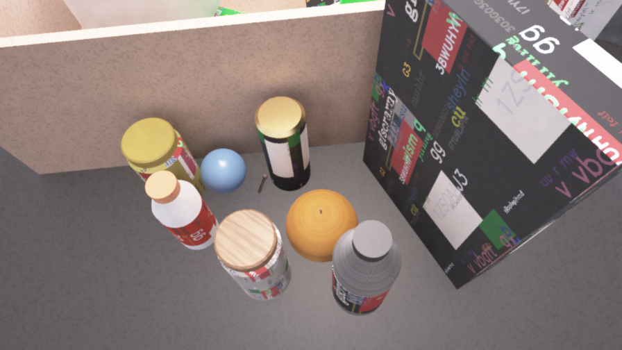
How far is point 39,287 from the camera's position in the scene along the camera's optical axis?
18.97 inches

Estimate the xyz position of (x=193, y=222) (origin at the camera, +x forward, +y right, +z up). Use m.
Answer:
(0.433, -0.125, -0.051)

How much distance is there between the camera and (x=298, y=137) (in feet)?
1.395

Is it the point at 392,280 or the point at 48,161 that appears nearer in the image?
the point at 392,280

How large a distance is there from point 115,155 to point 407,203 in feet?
1.235

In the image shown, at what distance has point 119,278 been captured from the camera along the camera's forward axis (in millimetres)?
483

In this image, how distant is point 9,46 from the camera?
1.185 ft

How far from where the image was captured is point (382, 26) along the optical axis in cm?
33.9

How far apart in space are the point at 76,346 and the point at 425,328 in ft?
1.266

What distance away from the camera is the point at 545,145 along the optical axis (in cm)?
23.9

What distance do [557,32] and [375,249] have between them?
184 millimetres

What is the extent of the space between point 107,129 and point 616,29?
702 millimetres

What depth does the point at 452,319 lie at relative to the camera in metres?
0.446

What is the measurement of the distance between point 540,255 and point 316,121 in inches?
12.12

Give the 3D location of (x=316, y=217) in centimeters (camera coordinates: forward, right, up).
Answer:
(42.7, 0.5, -4.5)

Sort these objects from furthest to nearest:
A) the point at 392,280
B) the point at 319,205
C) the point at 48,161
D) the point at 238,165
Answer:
the point at 48,161 > the point at 238,165 > the point at 319,205 > the point at 392,280

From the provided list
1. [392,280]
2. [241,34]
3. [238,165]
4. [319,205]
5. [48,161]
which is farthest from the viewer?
[48,161]

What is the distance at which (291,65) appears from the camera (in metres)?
0.414

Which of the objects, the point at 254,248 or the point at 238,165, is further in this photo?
the point at 238,165

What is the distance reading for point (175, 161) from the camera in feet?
1.438

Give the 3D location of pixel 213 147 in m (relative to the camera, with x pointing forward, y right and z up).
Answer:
(0.535, -0.128, 0.036)

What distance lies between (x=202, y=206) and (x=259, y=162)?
0.129 m
